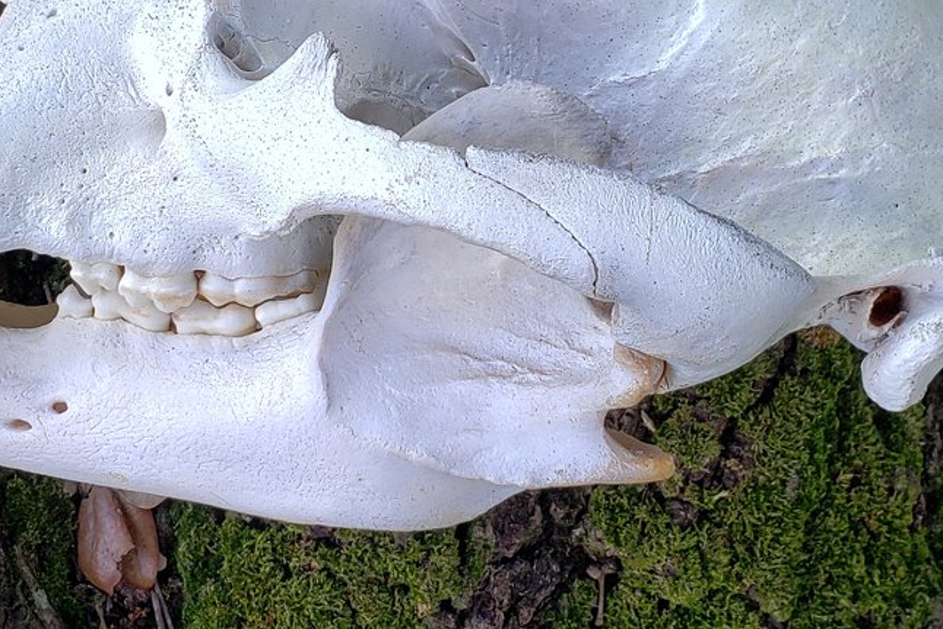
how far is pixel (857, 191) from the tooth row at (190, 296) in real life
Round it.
7 inches
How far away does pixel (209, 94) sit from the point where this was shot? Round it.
15 inches
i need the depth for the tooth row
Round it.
16 inches
